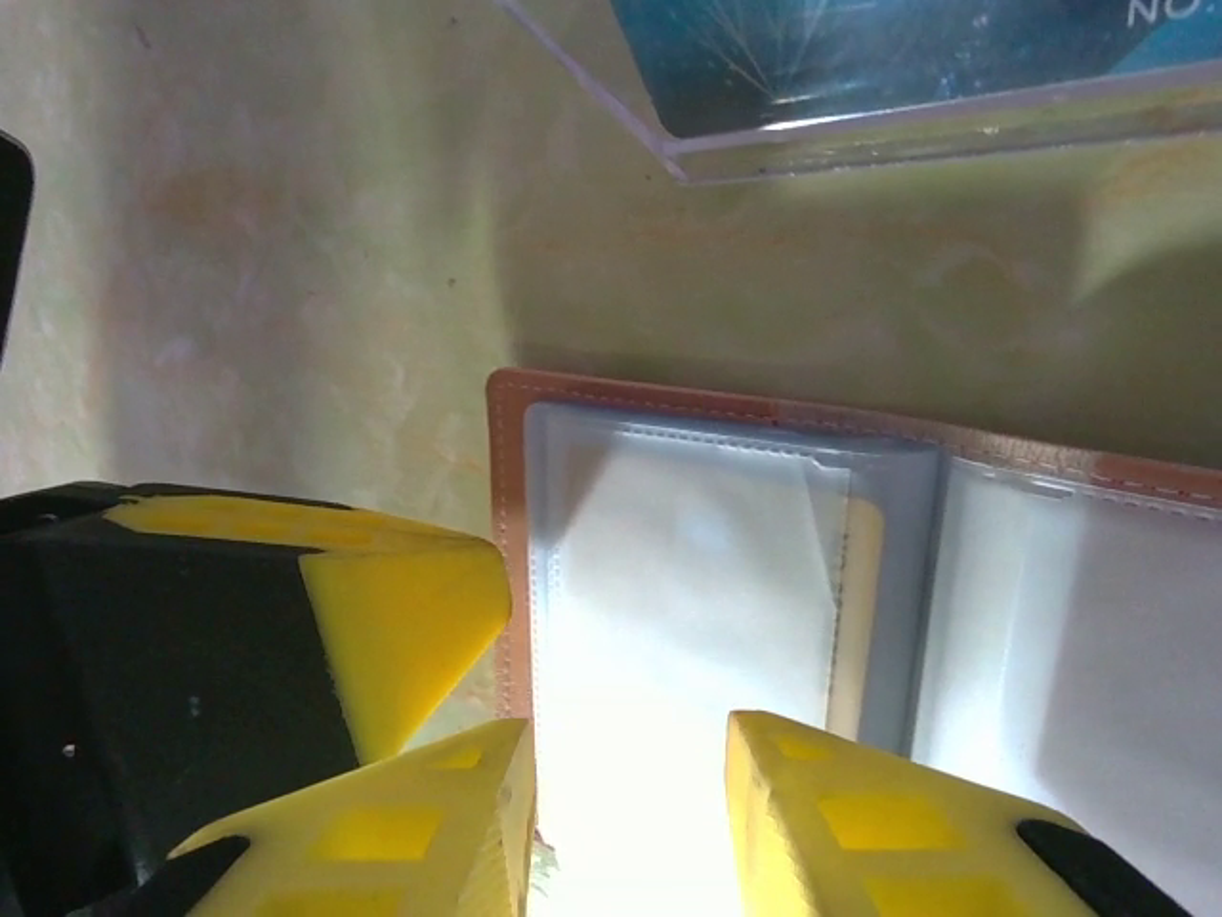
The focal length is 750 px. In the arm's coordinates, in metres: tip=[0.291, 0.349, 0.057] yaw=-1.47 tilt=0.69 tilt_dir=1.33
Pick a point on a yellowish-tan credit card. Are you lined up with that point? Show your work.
Yellowish-tan credit card: at (865, 593)
Going straight down, the gripper lands at: (739, 664)
Offset right in the image ≈ 0.019 m
Offset up in the image ≈ 0.015 m
Image right, in the arm's axes = (cos(yaw), sin(yaw)) = (cos(-1.47), sin(-1.47)) = (0.101, -0.995)
Image up, in the arm's axes = (-sin(yaw), cos(yaw)) = (0.995, 0.101)
Move = offset right · image right + offset up · image up = 0.019 · (0.101, -0.995) + 0.015 · (0.995, 0.101) = (0.017, -0.017) m
Target = tip + move = (0.291, 0.349) + (0.017, -0.017) = (0.308, 0.332) m
Distance to move = √(0.017² + (-0.017)²) = 0.024 m
Lined up (within 0.02 m)? 0.024 ≥ 0.02, so no
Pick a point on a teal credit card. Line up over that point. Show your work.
Teal credit card: at (917, 48)
Going straight down, the gripper lands at: (739, 664)
Offset right in the image ≈ 0.023 m
Offset up in the image ≈ 0.081 m
Image right, in the arm's axes = (cos(yaw), sin(yaw)) = (cos(-1.47), sin(-1.47)) = (0.101, -0.995)
Image up, in the arm's axes = (-sin(yaw), cos(yaw)) = (0.995, 0.101)
Move = offset right · image right + offset up · image up = 0.023 · (0.101, -0.995) + 0.081 · (0.995, 0.101) = (0.083, -0.015) m
Target = tip + move = (0.291, 0.349) + (0.083, -0.015) = (0.374, 0.334) m
Distance to move = √(0.083² + (-0.015)²) = 0.084 m
Already lined up (within 0.02 m)? 0.084 ≥ 0.02, so no
